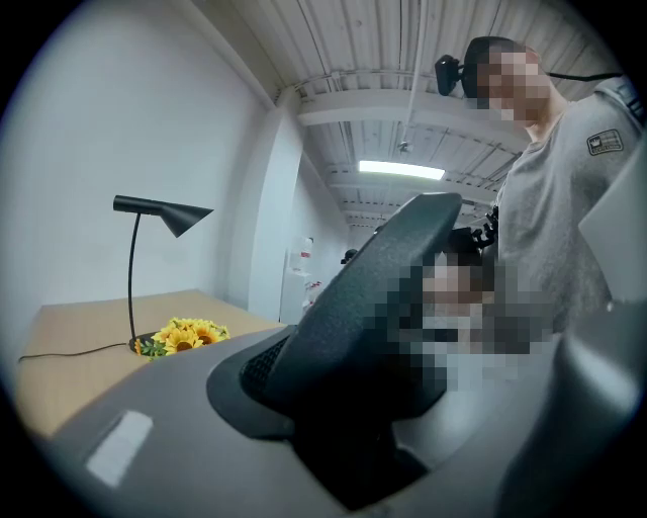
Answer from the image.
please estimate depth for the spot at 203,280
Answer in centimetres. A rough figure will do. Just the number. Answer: 98
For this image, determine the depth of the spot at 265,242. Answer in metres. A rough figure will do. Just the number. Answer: 1.30
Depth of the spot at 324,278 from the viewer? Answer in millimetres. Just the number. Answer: 4051
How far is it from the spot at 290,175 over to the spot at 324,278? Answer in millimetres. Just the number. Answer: 2957
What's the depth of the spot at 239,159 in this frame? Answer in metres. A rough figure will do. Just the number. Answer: 1.10
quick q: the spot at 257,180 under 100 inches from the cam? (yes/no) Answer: yes
